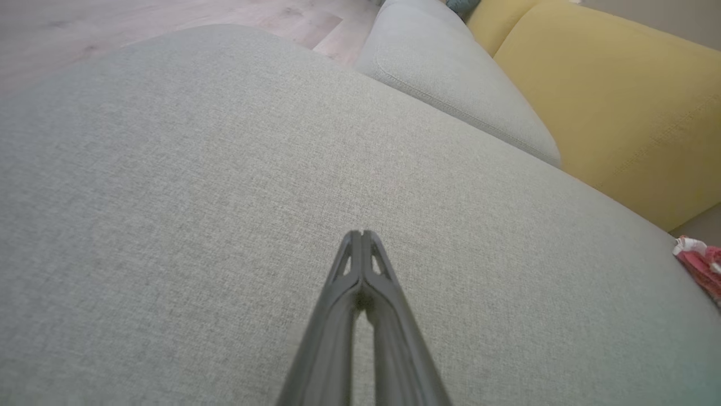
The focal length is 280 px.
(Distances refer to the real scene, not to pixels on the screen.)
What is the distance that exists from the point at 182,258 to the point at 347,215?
0.104m

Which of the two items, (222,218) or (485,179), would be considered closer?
(222,218)

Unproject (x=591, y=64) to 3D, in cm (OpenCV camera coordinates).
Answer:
(66.8, -43.5, 75.9)

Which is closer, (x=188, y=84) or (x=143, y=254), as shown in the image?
(x=143, y=254)

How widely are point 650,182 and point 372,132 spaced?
27.67 inches

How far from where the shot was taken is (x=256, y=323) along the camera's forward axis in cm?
14.0

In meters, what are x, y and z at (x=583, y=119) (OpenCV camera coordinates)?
(0.596, -0.256, 0.713)

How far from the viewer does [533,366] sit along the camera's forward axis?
181 millimetres

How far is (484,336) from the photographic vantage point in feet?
0.592

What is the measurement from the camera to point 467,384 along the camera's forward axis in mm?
160

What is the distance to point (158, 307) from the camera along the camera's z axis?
13.0 cm

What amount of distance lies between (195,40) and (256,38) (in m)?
0.086

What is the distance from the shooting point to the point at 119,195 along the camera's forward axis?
0.497 ft

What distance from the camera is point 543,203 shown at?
0.315 metres

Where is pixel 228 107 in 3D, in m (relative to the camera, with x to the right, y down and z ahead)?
(-0.110, -0.090, 0.229)

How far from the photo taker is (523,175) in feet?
1.152

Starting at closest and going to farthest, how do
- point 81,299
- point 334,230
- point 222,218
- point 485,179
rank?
point 81,299 < point 222,218 < point 334,230 < point 485,179

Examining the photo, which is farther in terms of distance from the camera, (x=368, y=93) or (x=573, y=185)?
(x=573, y=185)

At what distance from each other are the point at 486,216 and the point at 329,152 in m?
0.155

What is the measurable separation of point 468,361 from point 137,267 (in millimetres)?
193

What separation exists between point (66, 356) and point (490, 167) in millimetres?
376

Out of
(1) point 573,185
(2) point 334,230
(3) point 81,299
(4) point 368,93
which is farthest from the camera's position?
(1) point 573,185

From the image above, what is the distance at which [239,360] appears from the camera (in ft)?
0.427
